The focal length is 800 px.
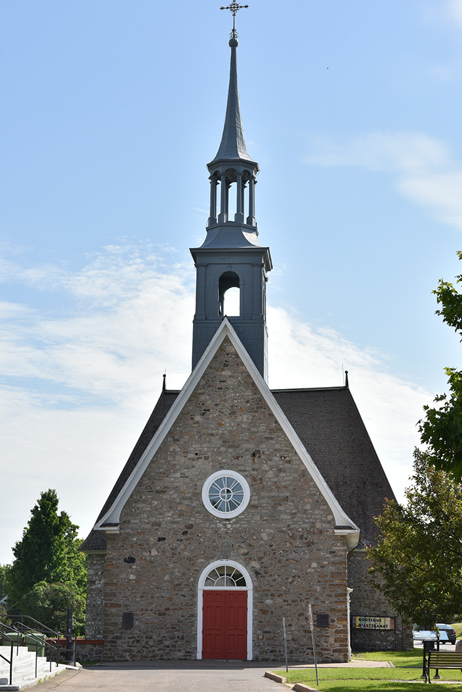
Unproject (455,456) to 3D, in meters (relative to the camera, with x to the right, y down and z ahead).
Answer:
(3.93, 1.93, 14.16)

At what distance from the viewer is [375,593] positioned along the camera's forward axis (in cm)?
2896

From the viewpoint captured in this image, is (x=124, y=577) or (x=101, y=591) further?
(x=101, y=591)

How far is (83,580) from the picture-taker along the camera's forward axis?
7631cm

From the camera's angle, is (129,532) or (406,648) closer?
(129,532)

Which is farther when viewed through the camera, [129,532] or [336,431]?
[336,431]

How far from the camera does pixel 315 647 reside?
23.3 metres

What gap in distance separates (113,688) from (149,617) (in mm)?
8715

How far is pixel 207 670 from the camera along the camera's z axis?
20.7m

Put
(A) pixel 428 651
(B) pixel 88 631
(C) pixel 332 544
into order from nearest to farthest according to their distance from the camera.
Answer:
(A) pixel 428 651, (C) pixel 332 544, (B) pixel 88 631

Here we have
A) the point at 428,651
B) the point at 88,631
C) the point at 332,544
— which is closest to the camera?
the point at 428,651

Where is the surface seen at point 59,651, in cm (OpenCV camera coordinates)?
(-438, 779, 2046)

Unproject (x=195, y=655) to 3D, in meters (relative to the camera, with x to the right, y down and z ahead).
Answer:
(-1.03, 9.09, 23.57)

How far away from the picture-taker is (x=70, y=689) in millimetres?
14894

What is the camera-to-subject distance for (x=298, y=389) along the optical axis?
3426cm

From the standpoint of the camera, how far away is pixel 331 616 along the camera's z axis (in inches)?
925

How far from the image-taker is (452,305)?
15181 mm

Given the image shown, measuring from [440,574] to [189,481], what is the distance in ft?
32.0

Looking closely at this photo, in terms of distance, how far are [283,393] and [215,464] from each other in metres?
9.90

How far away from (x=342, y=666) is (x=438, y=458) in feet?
32.0

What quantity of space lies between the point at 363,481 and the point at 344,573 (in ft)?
26.1

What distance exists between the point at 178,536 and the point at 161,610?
2.19 metres

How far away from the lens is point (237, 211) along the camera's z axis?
3227 centimetres
